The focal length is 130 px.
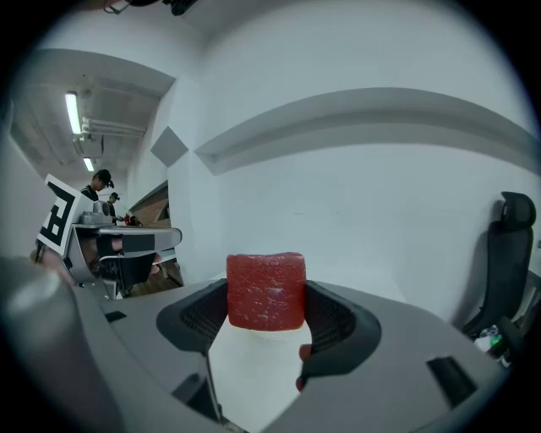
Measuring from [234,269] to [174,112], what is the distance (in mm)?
981

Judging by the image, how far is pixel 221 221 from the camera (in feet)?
2.738

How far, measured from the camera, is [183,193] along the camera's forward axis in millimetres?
720

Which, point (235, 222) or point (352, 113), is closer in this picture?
point (352, 113)

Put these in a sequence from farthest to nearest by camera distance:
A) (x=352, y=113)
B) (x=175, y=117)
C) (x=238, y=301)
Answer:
(x=175, y=117) → (x=352, y=113) → (x=238, y=301)

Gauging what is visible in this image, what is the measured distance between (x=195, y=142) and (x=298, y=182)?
0.673 metres

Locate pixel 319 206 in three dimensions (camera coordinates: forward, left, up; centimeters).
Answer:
(53.0, -21.5, 4.3)

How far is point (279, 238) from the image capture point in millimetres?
639

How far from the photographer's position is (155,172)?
1195 millimetres

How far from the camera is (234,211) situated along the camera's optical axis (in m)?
0.764

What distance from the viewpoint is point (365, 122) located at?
0.389m

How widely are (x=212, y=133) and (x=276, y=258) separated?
0.758 meters

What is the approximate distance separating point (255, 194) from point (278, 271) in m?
0.618

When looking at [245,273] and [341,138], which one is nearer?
[245,273]

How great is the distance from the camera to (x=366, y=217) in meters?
0.444

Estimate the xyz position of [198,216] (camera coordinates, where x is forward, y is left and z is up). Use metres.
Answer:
(0.729, 0.445, 0.004)

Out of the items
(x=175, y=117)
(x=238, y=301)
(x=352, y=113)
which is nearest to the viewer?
(x=238, y=301)

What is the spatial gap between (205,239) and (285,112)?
819 mm

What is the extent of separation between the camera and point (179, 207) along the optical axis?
30.01 inches

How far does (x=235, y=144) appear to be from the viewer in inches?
27.23

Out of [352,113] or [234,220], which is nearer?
[352,113]

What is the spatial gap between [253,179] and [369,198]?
562mm

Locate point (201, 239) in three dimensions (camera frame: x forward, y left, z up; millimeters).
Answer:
(745, 434, -146)
